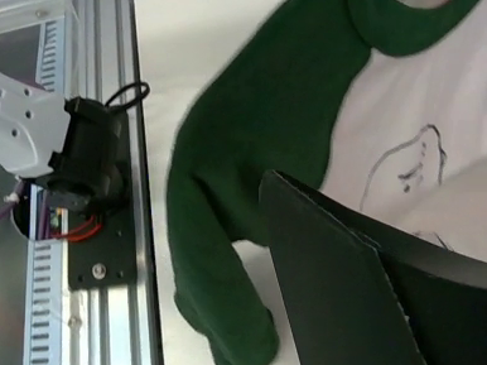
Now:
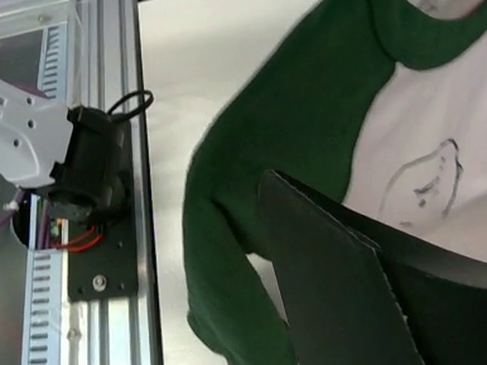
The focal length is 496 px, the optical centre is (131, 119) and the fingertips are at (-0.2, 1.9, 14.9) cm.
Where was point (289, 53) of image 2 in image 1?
[265, 40]
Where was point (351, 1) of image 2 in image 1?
out of view
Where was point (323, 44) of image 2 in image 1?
[302, 28]
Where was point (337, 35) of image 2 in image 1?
[314, 20]
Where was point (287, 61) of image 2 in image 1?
[263, 47]
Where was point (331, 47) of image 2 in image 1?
[309, 31]
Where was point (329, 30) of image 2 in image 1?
[305, 18]
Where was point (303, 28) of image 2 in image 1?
[279, 16]
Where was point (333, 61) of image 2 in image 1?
[313, 44]
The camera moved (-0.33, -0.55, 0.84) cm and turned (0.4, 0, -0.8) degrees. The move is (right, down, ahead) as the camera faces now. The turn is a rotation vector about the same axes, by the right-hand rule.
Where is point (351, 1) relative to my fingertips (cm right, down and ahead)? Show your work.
Same point in image 1: out of view, so can't triangulate
Depth by eye ≈ 17.6 cm
Right of the camera = (x − centre x) × depth ÷ focal length = (351 − 131) × 17.6 ÷ 496 = 7.8 cm
Down from the camera = (y − centre y) × depth ÷ focal length = (1 − 119) × 17.6 ÷ 496 = -4.2 cm
From the fingertips = (right, down, depth) − fingertips = (7.8, -4.2, 17.6) − (-0.2, 1.9, 14.9) = (8.0, -6.1, 2.7) cm
If I closed now, would that point be between the fingertips? no
